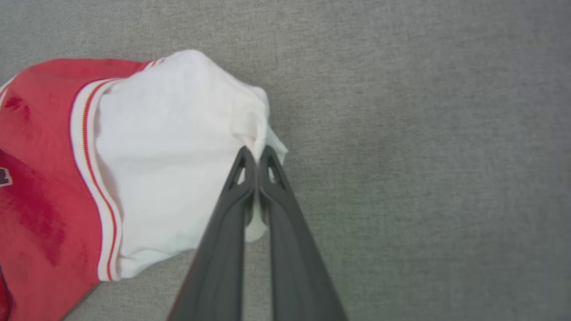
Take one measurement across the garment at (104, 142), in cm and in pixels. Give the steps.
Actual size ≈ 14.2 cm
Endpoints: (99, 60), (113, 279)
Size in the image = √((113 - 99)² + (279 - 60)²) = 219 px
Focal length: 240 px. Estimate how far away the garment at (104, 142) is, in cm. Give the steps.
Depth = focal length · actual size / size in the image = 240 · 14.2 / 219 = 15.6 cm
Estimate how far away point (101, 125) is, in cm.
12.9
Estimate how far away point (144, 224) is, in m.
0.13
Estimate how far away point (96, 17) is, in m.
0.19
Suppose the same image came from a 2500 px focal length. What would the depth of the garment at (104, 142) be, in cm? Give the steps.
Depth = focal length · actual size / size in the image = 2500 · 14.2 / 219 = 162.1 cm
